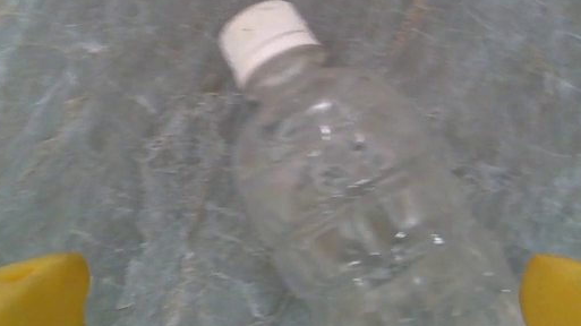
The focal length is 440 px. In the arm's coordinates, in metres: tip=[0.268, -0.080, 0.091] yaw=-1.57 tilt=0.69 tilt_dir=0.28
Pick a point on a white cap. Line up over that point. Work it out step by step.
White cap: pixel (268, 28)
Spot straight below the gripper: (351, 243)
Gap right in the image ≈ -0.021 m
Gap up in the image ≈ 0.071 m
Image right, in the arm's axes = (cos(yaw), sin(yaw)) = (cos(-1.57), sin(-1.57)) = (0.001, -1.000)
Image up, in the arm's axes = (-sin(yaw), cos(yaw)) = (1.000, 0.001)
Move = gap right × image right + gap up × image up = -0.021 × (0.001, -1.000) + 0.071 × (1.000, 0.001) = (0.071, 0.021) m
Goal = tip + move = (0.268, -0.080) + (0.071, 0.021) = (0.339, -0.059) m
Distance to move = √(0.071² + 0.021²) = 0.074 m
Lined up already (within 0.02 m)? 0.074 ≥ 0.02, so no
